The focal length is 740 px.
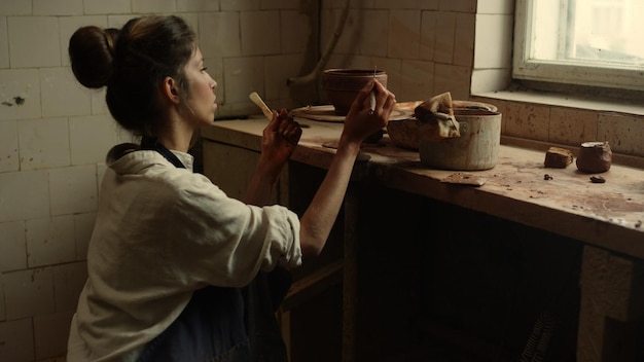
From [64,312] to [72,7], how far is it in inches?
46.4

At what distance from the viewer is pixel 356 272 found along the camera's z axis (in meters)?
2.32

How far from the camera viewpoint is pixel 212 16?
3125 millimetres

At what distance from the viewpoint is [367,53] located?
3195 millimetres

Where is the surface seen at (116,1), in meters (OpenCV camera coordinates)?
(-0.80, -0.70, 2.88)

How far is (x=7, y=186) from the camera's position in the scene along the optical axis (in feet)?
8.98

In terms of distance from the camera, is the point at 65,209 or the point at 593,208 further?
the point at 65,209

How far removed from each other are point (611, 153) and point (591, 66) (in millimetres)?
503

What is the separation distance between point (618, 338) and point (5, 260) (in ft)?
7.08

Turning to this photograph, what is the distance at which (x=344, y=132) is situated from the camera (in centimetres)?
189

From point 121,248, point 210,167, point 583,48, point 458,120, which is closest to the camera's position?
point 121,248

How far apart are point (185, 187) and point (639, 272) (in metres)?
0.98

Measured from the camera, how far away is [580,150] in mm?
2078

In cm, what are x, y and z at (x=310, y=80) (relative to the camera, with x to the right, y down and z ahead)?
(-5, -46, 337)

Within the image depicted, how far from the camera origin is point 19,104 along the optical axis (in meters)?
2.72

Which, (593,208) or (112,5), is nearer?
(593,208)

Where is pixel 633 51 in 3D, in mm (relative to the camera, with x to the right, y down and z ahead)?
(1020, -423, 2432)

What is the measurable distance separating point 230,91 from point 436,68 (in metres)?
0.93

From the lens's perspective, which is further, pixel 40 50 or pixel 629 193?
pixel 40 50

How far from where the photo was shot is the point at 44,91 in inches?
109

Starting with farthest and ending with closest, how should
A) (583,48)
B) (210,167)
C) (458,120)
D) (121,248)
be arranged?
1. (210,167)
2. (583,48)
3. (458,120)
4. (121,248)

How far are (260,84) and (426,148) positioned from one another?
1424 mm

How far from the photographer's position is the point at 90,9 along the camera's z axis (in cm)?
282
